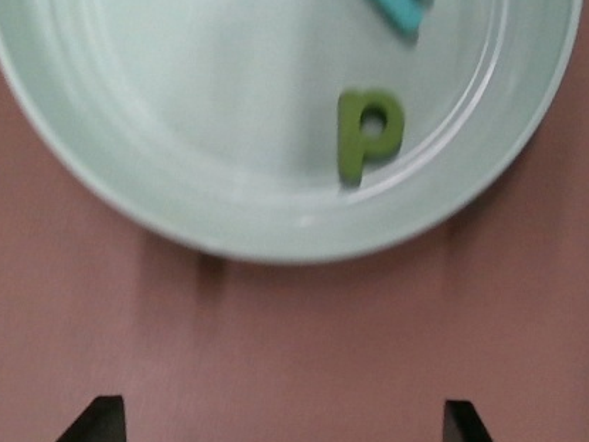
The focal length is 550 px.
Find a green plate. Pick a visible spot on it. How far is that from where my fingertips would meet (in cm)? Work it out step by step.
Where the fingertips would meet: pixel (289, 412), depth ≈ 16.4 cm
Green plate: pixel (80, 139), depth ≈ 18.0 cm
Forward = object depth − fingertip depth = 18.0 − 16.4 = 1.6 cm
Right of the fingertips ≈ -7.0 cm
Down from the fingertips ≈ -8.4 cm
Straight-line distance = √(forward² + right² + down²) = √(1.6² + (-7.0)² + (-8.4)²) = 11.1 cm
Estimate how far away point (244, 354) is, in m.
0.212
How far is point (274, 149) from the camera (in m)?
0.203
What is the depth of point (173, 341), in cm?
20.9
